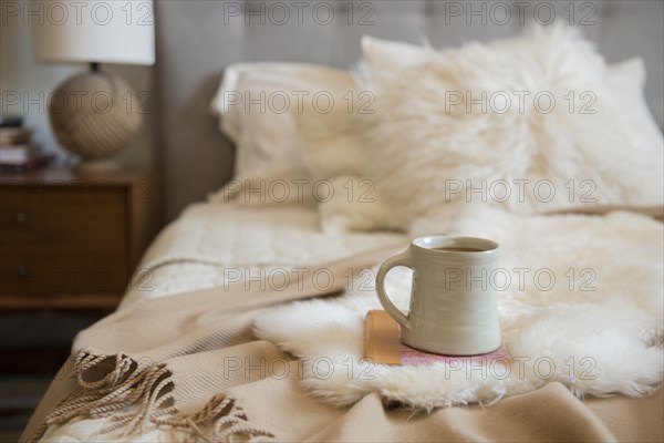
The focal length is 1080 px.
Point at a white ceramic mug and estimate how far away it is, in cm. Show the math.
Pixel: (447, 295)
Edges: (433, 236), (462, 354)
Size in pixels = √((462 - 433)² + (354 - 236)²) = 122 px
Real size ≈ 12.0 cm
Distance = focal length · real size / size in pixels = 1080 · 12.0 / 122 = 106.2 cm
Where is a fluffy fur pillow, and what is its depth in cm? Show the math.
Pixel: (508, 131)
Edges: (366, 131), (661, 135)
Size in pixels = √((661 - 366)² + (135 - 131)²) = 295 px
Real size ≈ 43.0 cm
Distance = focal length · real size / size in pixels = 1080 · 43.0 / 295 = 157.4 cm
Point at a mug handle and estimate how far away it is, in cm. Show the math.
Pixel: (382, 287)
Edges: (392, 257), (402, 327)
Size in pixels = √((402 - 392)² + (327 - 257)²) = 71 px
Real size ≈ 7.1 cm
Distance = focal length · real size / size in pixels = 1080 · 7.1 / 71 = 108.0 cm
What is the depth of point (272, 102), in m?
1.871
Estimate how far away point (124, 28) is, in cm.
180.4
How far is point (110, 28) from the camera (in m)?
1.791
